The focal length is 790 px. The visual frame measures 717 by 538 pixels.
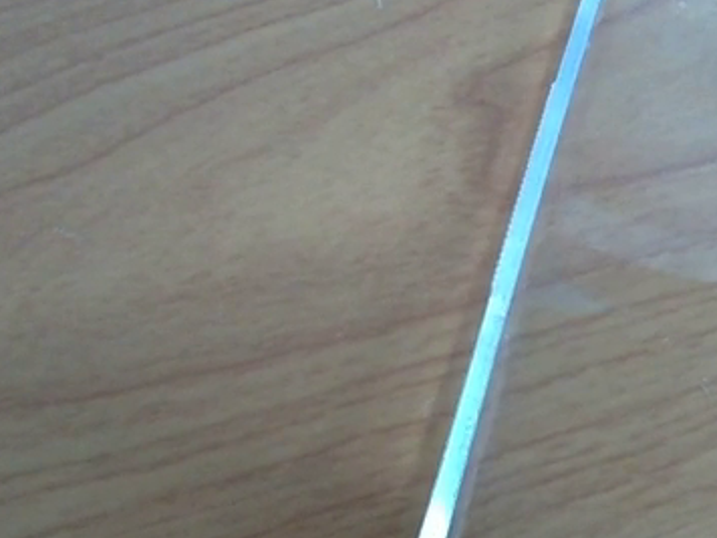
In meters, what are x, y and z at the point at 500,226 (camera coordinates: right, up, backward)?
(0.021, 0.006, -0.115)

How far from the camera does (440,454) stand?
10.4 cm

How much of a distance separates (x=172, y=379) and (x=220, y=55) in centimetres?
5.1

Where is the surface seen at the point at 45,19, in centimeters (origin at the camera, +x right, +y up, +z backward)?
(-4.8, 3.8, -12.7)

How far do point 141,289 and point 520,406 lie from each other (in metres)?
0.055

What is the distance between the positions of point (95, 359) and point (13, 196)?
0.028 m

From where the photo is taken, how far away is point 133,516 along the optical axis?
0.101 metres

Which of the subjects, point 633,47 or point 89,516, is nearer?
point 89,516

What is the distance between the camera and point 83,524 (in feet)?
0.330

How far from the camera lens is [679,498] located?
101 mm

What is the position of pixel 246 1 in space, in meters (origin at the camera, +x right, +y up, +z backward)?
(-0.017, 0.042, -0.128)

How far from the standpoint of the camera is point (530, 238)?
0.114m

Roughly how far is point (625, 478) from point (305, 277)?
0.170 feet

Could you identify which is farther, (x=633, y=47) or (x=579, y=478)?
(x=633, y=47)

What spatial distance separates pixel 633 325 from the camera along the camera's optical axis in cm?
11.0

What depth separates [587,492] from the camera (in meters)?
0.102

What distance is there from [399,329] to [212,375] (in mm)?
26

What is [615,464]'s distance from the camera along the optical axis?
10.3cm

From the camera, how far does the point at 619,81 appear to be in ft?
0.404
